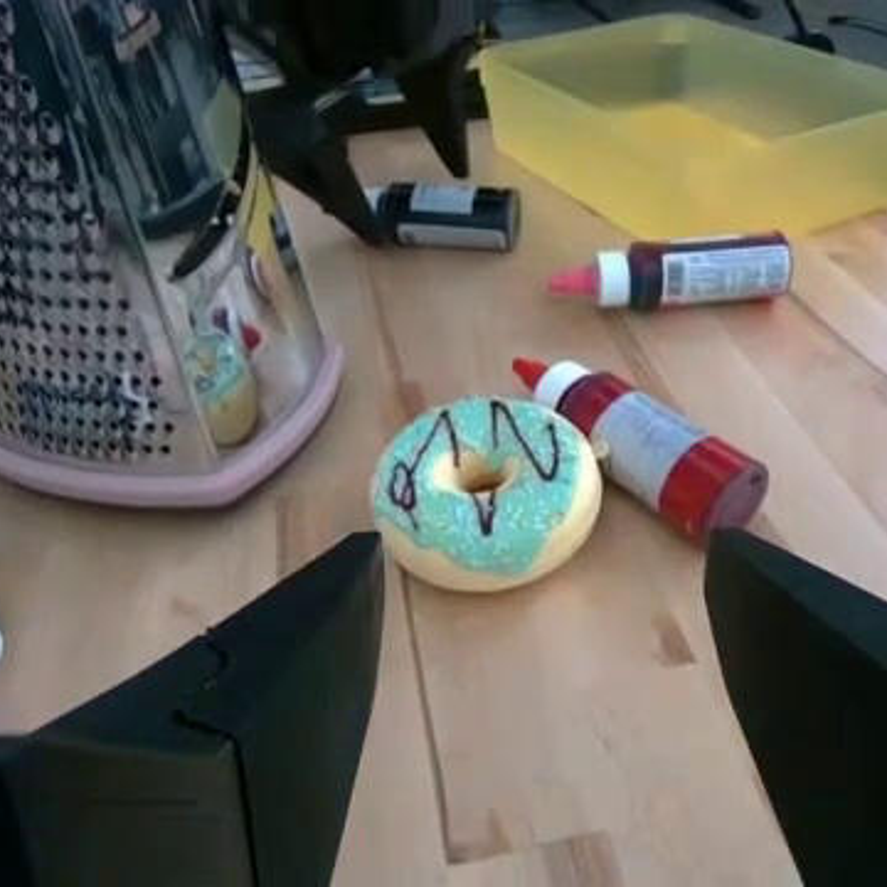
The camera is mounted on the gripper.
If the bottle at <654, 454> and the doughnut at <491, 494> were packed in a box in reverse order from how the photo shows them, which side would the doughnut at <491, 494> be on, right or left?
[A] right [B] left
A
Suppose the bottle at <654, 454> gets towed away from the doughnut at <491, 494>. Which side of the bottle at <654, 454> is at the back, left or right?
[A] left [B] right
A
